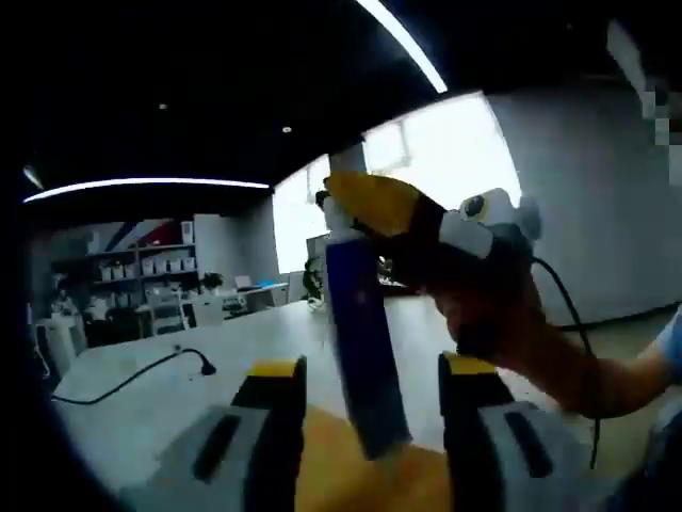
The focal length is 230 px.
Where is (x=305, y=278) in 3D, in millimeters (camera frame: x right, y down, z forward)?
(-249, 69, 946)

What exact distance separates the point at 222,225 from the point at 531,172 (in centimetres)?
596.9

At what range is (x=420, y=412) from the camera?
0.737ft

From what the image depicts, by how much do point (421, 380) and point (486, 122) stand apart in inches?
104.47

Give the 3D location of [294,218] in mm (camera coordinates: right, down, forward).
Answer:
(-1236, -808, 3876)

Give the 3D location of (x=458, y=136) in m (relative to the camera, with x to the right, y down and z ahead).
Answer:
(1.080, -1.433, 2.083)

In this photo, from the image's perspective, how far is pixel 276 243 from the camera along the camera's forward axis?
4.334 meters

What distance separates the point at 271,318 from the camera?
0.905 metres

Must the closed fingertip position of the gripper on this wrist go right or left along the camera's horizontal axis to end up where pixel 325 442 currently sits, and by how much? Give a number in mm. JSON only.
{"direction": "left", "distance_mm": 33}

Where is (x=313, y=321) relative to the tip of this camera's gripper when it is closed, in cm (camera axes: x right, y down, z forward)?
(-17.6, 16.2, 65.8)

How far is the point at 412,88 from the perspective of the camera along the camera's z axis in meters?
2.126

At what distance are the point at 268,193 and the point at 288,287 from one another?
3.085 meters

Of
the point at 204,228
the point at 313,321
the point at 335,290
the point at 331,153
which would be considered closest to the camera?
the point at 335,290

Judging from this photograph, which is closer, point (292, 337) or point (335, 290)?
point (335, 290)

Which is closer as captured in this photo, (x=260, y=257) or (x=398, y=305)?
(x=398, y=305)

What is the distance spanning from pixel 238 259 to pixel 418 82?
16.915ft

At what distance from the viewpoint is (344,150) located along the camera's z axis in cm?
300.0

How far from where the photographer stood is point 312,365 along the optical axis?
40.7cm

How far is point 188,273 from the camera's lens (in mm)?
3892

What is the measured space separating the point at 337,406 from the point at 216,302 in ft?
9.825

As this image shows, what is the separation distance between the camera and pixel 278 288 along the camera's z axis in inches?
120.49

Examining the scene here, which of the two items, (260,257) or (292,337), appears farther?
(260,257)

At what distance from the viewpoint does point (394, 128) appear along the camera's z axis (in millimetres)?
2536

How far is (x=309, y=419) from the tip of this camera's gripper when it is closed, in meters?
0.151

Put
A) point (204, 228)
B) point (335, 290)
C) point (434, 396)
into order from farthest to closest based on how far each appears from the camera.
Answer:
point (204, 228)
point (434, 396)
point (335, 290)

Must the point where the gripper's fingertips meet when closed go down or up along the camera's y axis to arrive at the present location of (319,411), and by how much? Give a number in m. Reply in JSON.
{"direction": "down", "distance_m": 0.119}

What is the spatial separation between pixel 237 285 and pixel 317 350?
3128 millimetres
